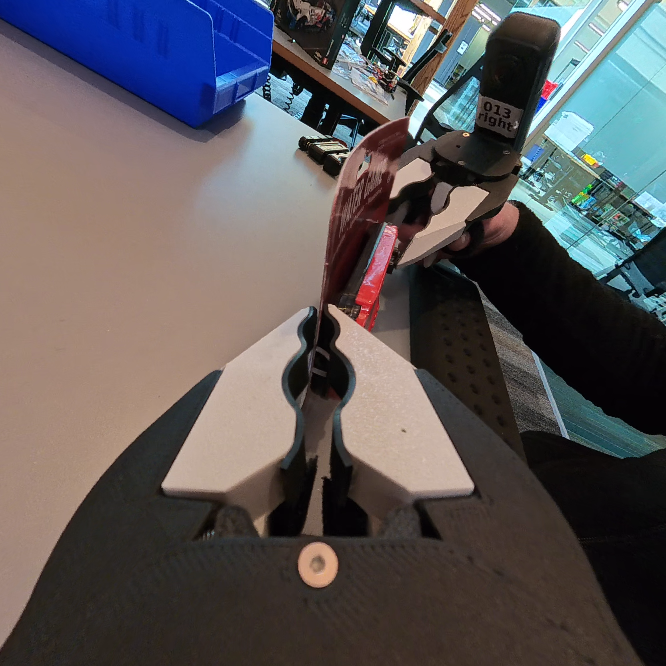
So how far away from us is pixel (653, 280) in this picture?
2259 millimeters
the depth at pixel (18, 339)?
156 millimeters
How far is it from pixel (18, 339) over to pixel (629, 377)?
535 millimeters
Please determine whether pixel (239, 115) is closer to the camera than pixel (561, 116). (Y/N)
Y
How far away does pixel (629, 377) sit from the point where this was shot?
372 millimeters
